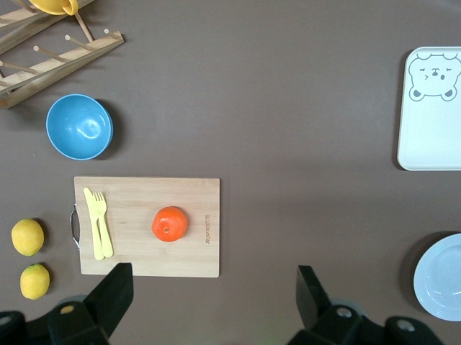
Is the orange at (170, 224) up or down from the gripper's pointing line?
down
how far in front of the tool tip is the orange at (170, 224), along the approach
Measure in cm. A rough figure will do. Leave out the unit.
41
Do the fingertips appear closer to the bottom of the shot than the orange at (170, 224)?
yes
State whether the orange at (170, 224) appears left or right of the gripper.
left
